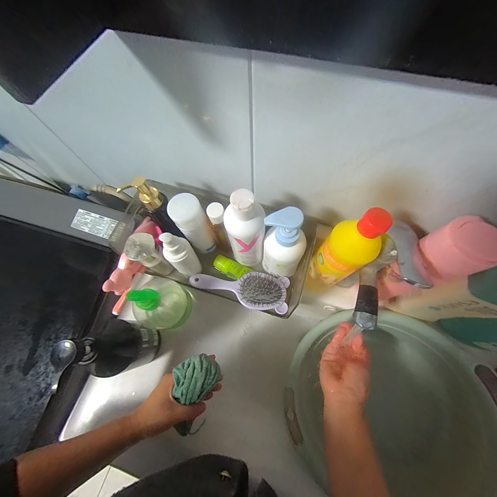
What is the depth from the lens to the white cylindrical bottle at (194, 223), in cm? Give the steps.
Edges: (175, 195), (210, 252)
Physical span parallel to the image plane ≈ 11.9 cm
Span in the image = sqrt((210 - 175)^2 + (252 - 195)^2) = 67 px
Focal length ≈ 220 px
Distance = focal length * physical span / span in the image = 220 * 11.9 / 67 = 39.1 cm
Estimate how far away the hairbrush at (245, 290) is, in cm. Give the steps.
Edges: (188, 279), (286, 296)
Physical span parallel to the image plane ≈ 18.6 cm
Span in the image = sqrt((286 - 188)^2 + (296 - 279)^2) = 99 px
Distance = focal length * physical span / span in the image = 220 * 18.6 / 99 = 41.3 cm
